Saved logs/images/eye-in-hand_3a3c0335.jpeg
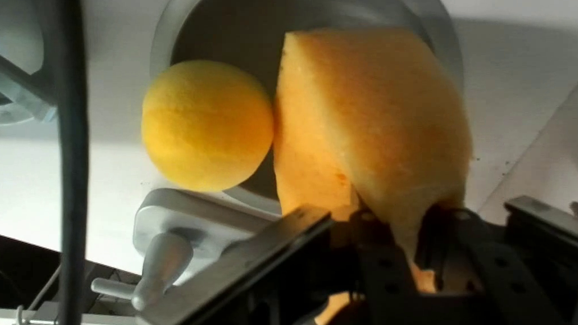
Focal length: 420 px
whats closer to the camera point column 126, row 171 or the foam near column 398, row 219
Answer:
the foam near column 398, row 219
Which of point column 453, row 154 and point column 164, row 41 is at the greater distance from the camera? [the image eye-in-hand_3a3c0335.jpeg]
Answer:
point column 164, row 41
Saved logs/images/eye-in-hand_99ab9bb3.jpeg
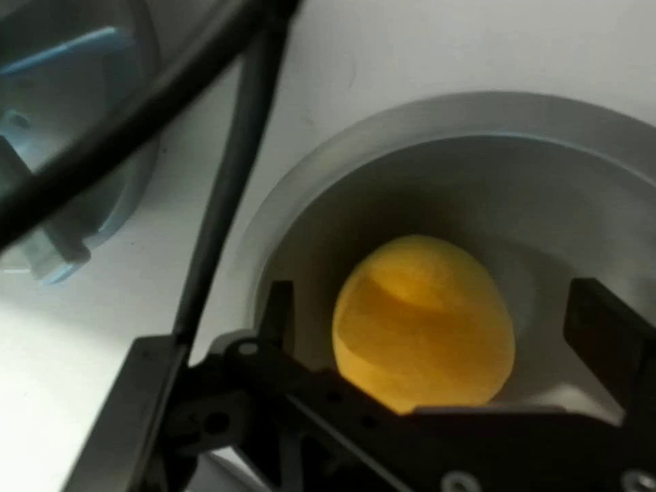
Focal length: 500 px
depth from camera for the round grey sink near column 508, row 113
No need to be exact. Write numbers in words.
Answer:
thirteen centimetres
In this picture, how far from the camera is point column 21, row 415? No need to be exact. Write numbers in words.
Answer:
twenty-two centimetres
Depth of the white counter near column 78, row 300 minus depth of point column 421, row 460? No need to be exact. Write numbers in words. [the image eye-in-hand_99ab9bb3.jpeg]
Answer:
twelve centimetres
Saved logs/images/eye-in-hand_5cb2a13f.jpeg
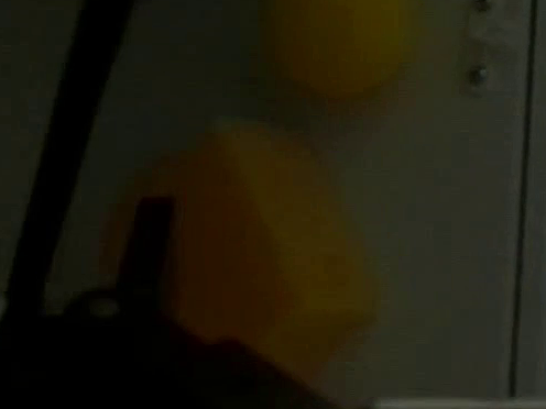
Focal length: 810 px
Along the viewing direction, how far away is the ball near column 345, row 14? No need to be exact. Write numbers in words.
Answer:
thirty-two centimetres
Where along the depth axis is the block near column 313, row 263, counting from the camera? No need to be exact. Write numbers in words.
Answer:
thirty-two centimetres
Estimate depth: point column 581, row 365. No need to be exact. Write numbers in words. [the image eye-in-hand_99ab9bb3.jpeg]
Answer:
fifteen centimetres
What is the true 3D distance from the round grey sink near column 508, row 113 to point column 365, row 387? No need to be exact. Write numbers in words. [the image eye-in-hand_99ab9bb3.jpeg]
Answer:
nine centimetres
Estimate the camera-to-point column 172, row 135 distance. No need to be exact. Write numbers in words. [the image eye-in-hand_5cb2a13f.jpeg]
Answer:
forty-three centimetres
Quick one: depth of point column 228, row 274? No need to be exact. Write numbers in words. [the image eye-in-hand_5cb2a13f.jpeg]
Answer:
thirty-three centimetres
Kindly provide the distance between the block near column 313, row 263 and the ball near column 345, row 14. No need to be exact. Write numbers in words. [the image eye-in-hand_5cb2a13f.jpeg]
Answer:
ten centimetres
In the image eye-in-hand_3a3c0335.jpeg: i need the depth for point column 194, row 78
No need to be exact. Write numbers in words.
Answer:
eighteen centimetres
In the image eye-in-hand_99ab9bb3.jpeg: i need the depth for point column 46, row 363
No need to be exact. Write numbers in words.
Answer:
twenty-one centimetres
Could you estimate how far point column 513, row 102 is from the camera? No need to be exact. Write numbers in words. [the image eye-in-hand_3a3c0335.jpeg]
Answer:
twenty centimetres
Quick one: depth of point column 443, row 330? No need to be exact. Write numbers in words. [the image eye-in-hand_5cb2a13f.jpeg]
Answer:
thirty-two centimetres
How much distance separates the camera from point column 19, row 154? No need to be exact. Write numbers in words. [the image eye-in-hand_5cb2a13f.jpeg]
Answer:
forty-three centimetres
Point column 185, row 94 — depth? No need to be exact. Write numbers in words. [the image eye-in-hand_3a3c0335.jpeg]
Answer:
eighteen centimetres
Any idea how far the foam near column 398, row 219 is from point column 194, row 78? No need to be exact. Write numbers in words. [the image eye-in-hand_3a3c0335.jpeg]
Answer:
ten centimetres
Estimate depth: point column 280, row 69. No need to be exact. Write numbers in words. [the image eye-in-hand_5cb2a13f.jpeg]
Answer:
thirty-six centimetres
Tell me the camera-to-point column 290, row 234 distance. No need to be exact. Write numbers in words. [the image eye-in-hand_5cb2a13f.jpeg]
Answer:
thirty-two centimetres
